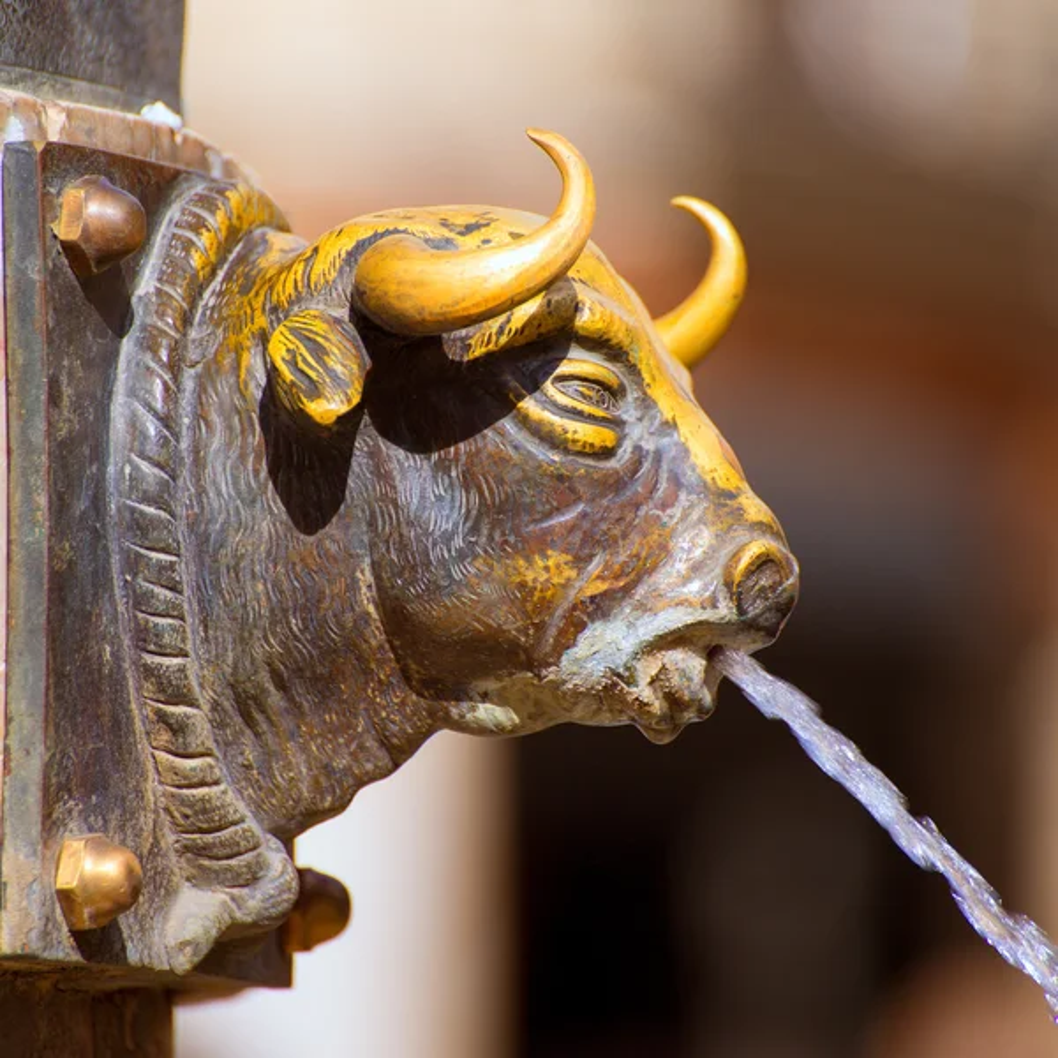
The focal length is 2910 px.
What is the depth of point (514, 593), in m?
0.755
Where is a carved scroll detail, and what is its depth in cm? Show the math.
Pixel: (154, 591)
Edges: (170, 210), (201, 956)
Span in the image = √((201 − 170)² + (956 − 210)²) = 747 px
Physical span ≈ 19.8 cm
Depth = focal length × physical span / span in the image = 2910 × 19.8 / 747 = 77.1 cm
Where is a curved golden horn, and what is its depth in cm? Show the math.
Pixel: (482, 272)
Edges: (371, 316), (593, 203)
Span in the image = √((593 − 371)² + (316 − 203)²) = 249 px
Physical span ≈ 6.2 cm
Depth = focal length × physical span / span in the image = 2910 × 6.2 / 249 = 72.5 cm
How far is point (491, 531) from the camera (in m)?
0.756
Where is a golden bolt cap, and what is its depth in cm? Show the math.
Pixel: (99, 224)
Edges: (94, 274), (101, 177)
Span in the image = √((101 − 94)² + (274 − 177)²) = 97 px
Physical span ≈ 2.5 cm
Depth = focal length × physical span / span in the image = 2910 × 2.5 / 97 = 75.0 cm
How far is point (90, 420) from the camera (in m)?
0.757
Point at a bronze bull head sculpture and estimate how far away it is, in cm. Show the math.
Pixel: (408, 514)
Edges: (147, 880), (718, 217)
Span in the image = √((718 − 147)² + (880 − 217)²) = 875 px
Physical span ≈ 23.1 cm
Depth = focal length × physical span / span in the image = 2910 × 23.1 / 875 = 76.8 cm
